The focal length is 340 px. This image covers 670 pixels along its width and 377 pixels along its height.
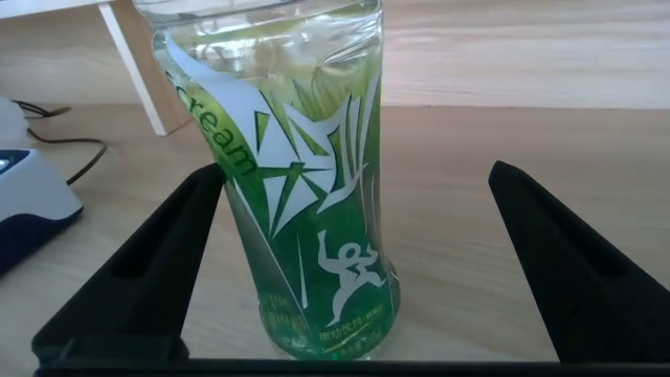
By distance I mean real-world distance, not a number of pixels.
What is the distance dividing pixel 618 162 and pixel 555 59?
11.0cm

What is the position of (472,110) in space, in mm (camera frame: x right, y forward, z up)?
(150, 366, 84)

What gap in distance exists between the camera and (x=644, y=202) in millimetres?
235

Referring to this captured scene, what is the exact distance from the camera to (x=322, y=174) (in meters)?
0.100

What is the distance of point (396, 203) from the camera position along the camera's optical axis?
0.271m

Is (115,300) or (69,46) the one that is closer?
(115,300)

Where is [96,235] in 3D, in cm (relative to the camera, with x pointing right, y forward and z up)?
(-20.6, 29.3, -4.1)

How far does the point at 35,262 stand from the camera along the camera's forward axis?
10.68 inches

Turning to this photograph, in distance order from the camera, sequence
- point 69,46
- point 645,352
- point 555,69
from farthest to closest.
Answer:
point 69,46 → point 555,69 → point 645,352

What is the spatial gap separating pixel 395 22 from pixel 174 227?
13.08 inches

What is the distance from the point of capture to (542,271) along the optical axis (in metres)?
0.093

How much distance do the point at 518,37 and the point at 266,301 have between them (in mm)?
325

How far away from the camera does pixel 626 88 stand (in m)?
0.308

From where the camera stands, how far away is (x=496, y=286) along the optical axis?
0.635 feet

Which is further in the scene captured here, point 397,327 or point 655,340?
point 397,327

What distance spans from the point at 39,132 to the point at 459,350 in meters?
0.694

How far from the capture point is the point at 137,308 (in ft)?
0.221

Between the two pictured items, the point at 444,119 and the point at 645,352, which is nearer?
the point at 645,352

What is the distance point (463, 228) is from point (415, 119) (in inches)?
6.99

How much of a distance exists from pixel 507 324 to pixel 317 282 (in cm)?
11.3

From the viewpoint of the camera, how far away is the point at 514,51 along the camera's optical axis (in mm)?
323

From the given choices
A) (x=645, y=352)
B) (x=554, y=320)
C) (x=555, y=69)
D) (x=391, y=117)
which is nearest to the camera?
(x=645, y=352)

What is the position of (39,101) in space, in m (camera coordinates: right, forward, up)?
(-0.605, 0.689, 0.179)
